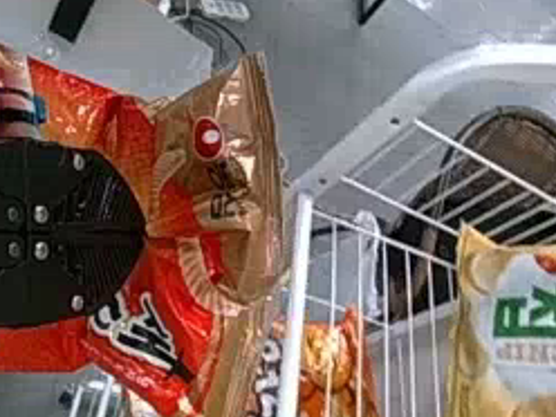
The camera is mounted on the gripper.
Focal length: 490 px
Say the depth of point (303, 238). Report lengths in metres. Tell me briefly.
The estimated depth of point (303, 238) from the camera is 0.340 meters.
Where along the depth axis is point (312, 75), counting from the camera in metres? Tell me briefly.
Point (312, 75) is at a depth of 1.942 meters.
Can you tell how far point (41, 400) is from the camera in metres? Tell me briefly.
Point (41, 400) has a depth from the camera of 1.010 meters.
